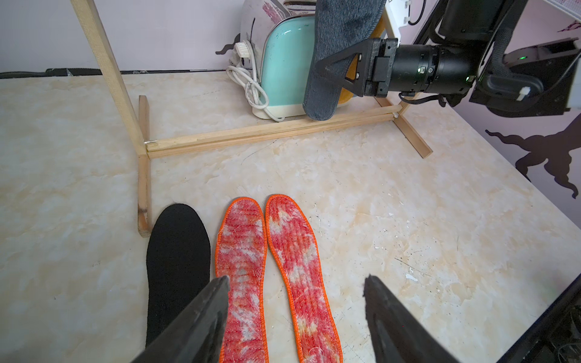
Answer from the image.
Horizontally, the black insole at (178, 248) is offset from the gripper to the left.
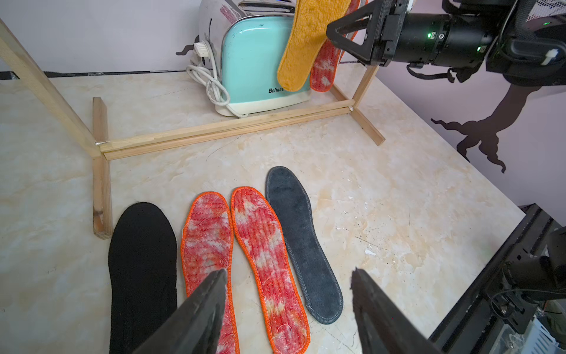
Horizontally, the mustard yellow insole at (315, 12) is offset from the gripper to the right.
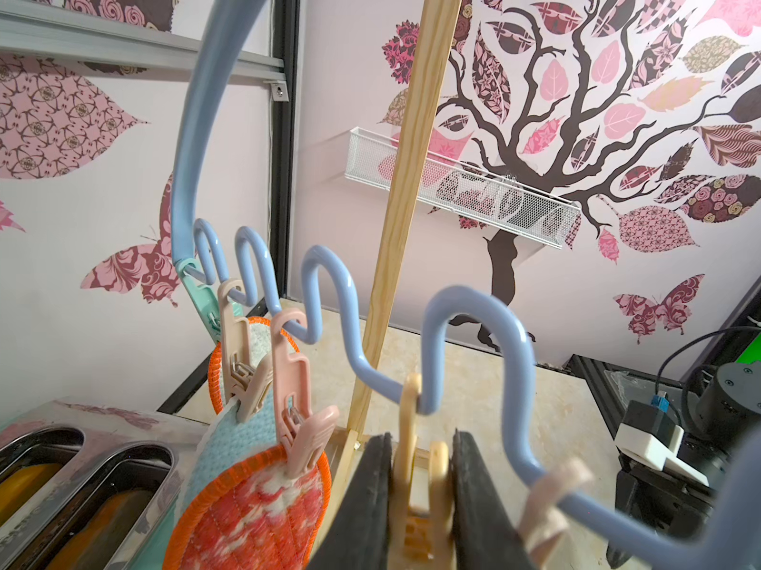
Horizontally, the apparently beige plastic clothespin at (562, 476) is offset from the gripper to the right.
